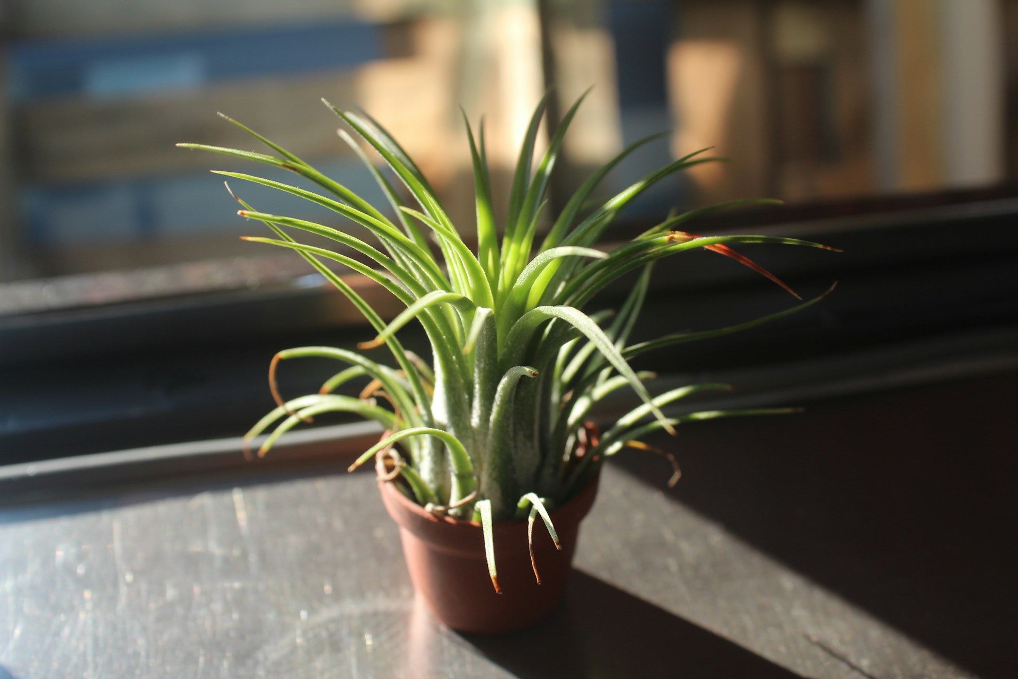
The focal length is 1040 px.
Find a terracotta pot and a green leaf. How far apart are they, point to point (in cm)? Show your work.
Terracotta pot: at (466, 565), depth: about 28.9 cm
Green leaf: at (720, 330), depth: about 27.7 cm
Difference in the image plane: about 9.4 cm
Depth difference = 28.9 - 27.7 = 1.2 cm
Distance = sqrt(difference in the image plane^2 + depth difference^2) = sqrt(9.4^2 + 1.2^2) = 9.5 cm
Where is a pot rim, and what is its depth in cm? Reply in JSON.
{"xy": [453, 521], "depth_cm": 28.0}
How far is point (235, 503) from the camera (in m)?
0.37
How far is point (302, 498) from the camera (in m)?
0.37
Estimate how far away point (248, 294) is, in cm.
42.2
